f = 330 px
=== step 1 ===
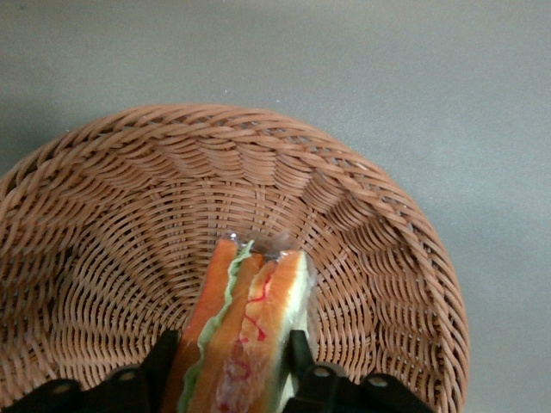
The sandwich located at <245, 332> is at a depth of 13.6 centimetres.
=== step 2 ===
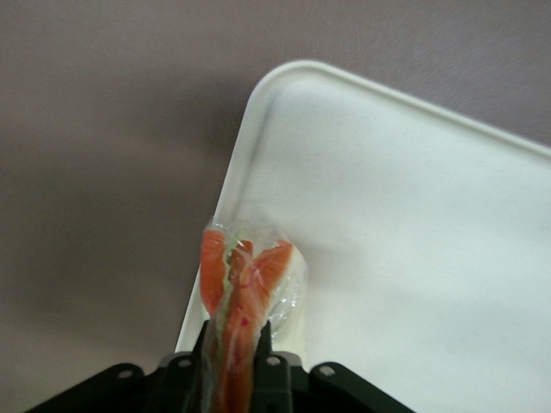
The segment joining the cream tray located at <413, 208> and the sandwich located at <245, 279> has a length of 11.7 centimetres.
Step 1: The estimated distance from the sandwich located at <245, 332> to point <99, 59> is 18.3 centimetres.
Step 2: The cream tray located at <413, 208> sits 20.6 centimetres from the camera.
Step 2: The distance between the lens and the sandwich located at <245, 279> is 15.4 centimetres.
